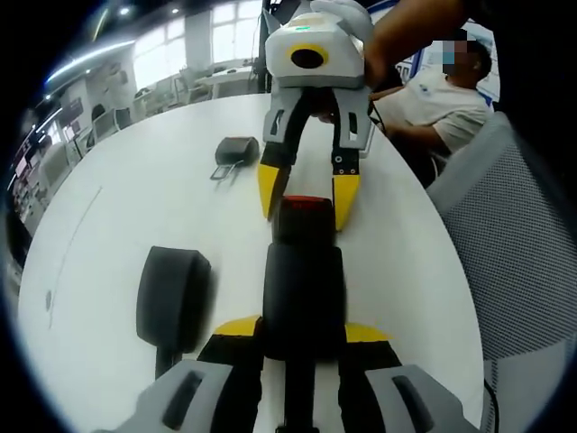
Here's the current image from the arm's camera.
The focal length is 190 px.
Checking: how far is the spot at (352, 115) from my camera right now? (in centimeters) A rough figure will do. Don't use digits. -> Fourteen centimetres.
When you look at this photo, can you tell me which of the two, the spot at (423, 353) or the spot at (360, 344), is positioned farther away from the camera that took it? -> The spot at (423, 353).
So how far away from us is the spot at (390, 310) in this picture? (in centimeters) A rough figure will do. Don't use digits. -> Thirteen centimetres.
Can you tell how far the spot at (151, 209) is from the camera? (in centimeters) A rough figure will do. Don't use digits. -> Eighteen centimetres.
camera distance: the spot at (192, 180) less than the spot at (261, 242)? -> No.
